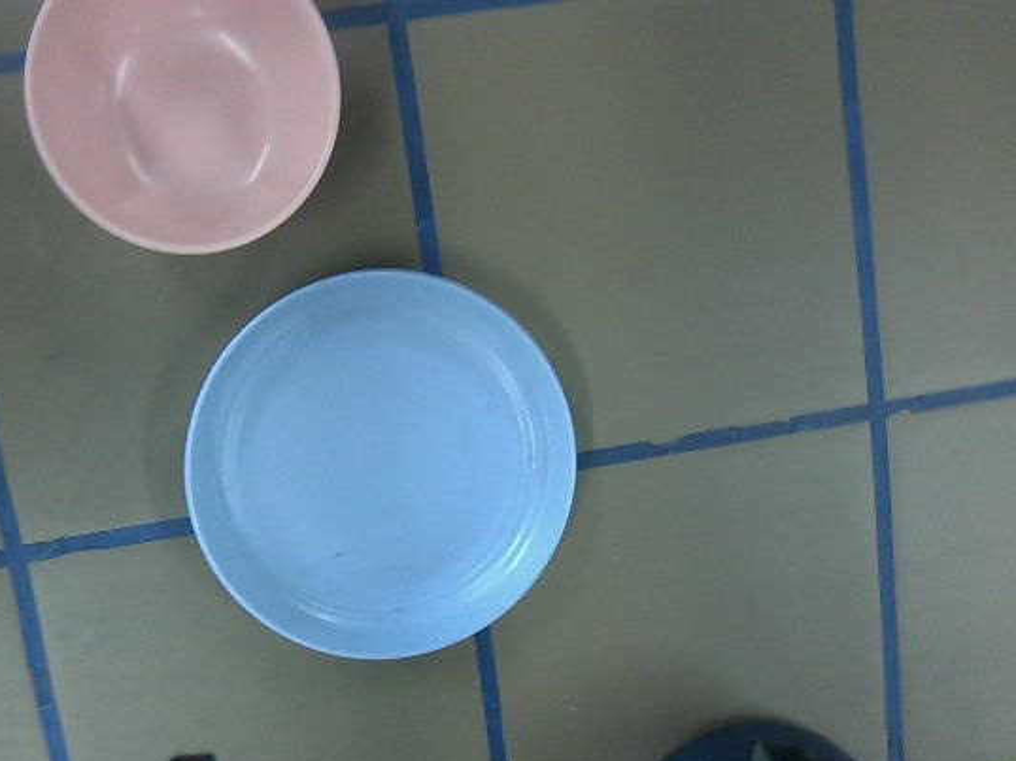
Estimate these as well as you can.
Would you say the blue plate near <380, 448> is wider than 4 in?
yes
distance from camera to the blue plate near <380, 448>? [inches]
The camera is 18.4 in from the blue plate near <380, 448>.
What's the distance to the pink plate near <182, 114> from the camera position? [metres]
Close to 0.431 m.
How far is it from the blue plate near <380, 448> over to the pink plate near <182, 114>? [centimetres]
Best guess: 19.3 cm.
